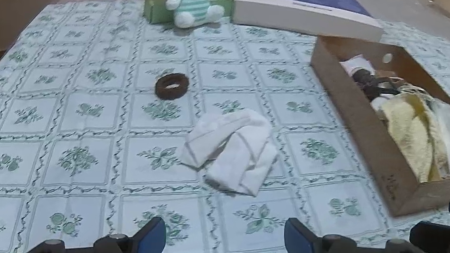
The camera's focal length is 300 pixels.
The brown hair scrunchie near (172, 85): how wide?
4.9 cm
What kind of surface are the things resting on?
They are on a surface covered with a pale cloth that has a green leafy pattern in squares.
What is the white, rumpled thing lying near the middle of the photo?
It is a crumpled piece of white cloth.
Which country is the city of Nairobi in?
Nairobi is in Kenya.
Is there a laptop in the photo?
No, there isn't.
